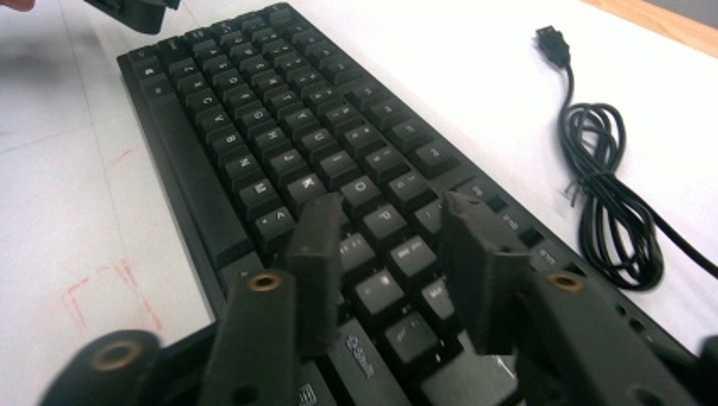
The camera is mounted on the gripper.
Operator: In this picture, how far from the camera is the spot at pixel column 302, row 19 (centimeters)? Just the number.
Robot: 26.4
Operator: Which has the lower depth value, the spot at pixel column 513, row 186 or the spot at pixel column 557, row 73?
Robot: spot at pixel column 513, row 186
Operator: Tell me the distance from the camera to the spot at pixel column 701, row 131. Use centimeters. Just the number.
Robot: 21.5
